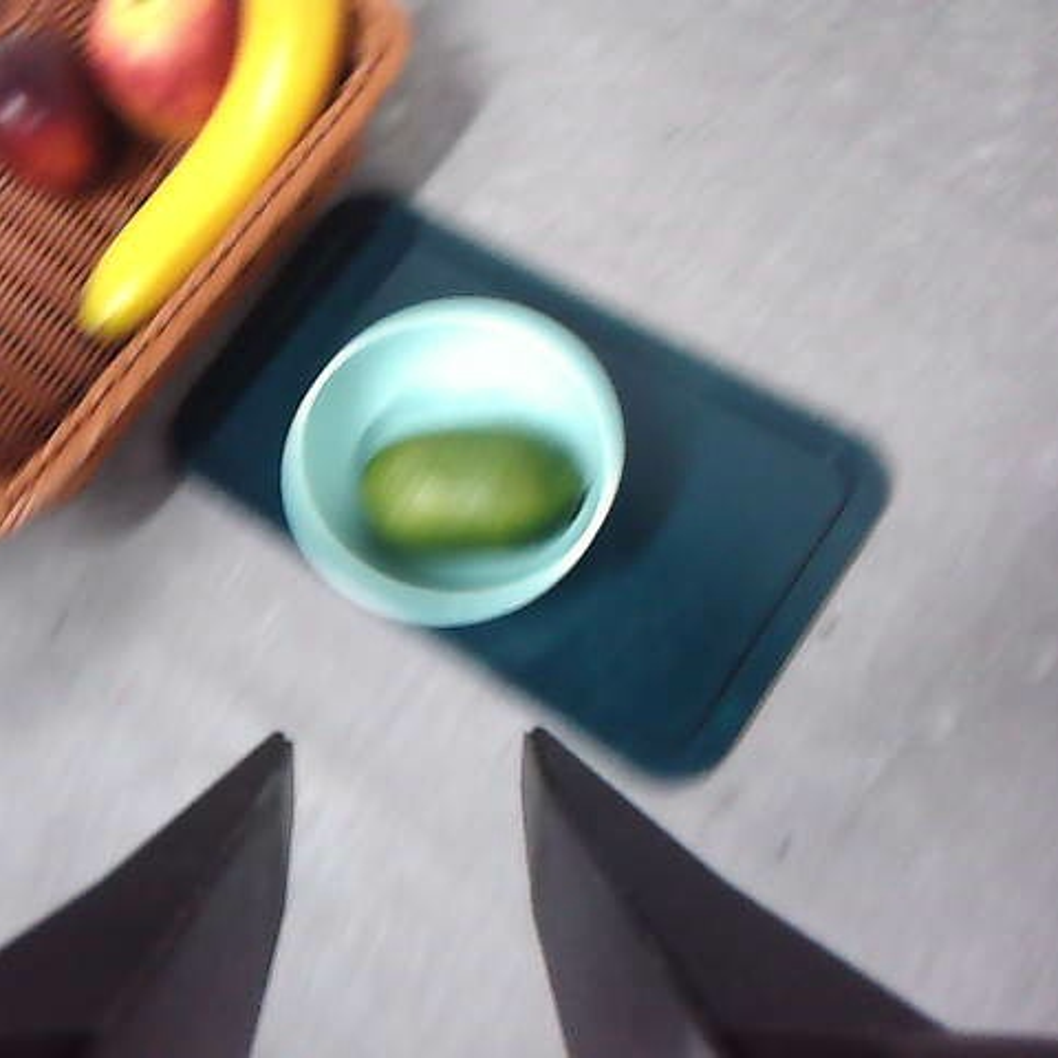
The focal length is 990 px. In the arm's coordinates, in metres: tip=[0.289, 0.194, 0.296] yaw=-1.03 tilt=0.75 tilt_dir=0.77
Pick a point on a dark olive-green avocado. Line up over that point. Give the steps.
Dark olive-green avocado: pixel (452, 490)
Going straight down, the gripper lands at: (546, 855)
Offset right in the picture ≈ -0.025 m
Offset up in the picture ≈ 0.122 m
Picture right, in the arm's axes = (cos(yaw), sin(yaw)) = (cos(-1.03), sin(-1.03)) = (0.515, -0.857)
Picture up, in the arm's axes = (-sin(yaw), cos(yaw)) = (0.857, 0.515)
Move = offset right * picture right + offset up * picture up = -0.025 * (0.515, -0.857) + 0.122 * (0.857, 0.515) = (0.092, 0.084) m
Goal = tip + move = (0.289, 0.194) + (0.092, 0.084) = (0.381, 0.278) m
Distance to move = sqrt(0.092^2 + 0.084^2) = 0.125 m
Lined up before moving (within 0.02 m)? 0.125 >= 0.02, so no
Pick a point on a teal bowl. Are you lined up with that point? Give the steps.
Teal bowl: pixel (457, 362)
Going straight down, the gripper lands at: (546, 855)
Offset right in the picture ≈ -0.024 m
Offset up in the picture ≈ 0.179 m
Picture right, in the arm's axes = (cos(yaw), sin(yaw)) = (cos(-1.03), sin(-1.03)) = (0.515, -0.857)
Picture up, in the arm's axes = (-sin(yaw), cos(yaw)) = (0.857, 0.515)
Move = offset right * picture right + offset up * picture up = -0.024 * (0.515, -0.857) + 0.179 * (0.857, 0.515) = (0.141, 0.113) m
Goal = tip + move = (0.289, 0.194) + (0.141, 0.113) = (0.430, 0.307) m
Distance to move = sqrt(0.141^2 + 0.113^2) = 0.181 m
Lined up (within 0.02 m)? 0.181 >= 0.02, so no
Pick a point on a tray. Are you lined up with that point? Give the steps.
Tray: pixel (750, 501)
Going straight down, the gripper lands at: (546, 855)
Offset right in the picture ≈ 0.086 m
Offset up in the picture ≈ 0.133 m
Picture right, in the arm's axes = (cos(yaw), sin(yaw)) = (cos(-1.03), sin(-1.03)) = (0.515, -0.857)
Picture up, in the arm's axes = (-sin(yaw), cos(yaw)) = (0.857, 0.515)
Move = offset right * picture right + offset up * picture up = 0.086 * (0.515, -0.857) + 0.133 * (0.857, 0.515) = (0.158, -0.005) m
Goal = tip + move = (0.289, 0.194) + (0.158, -0.005) = (0.447, 0.189) m
Distance to move = sqrt(0.158^2 + (-0.005)^2) = 0.158 m
Lined up (within 0.02 m)? 0.158 >= 0.02, so no
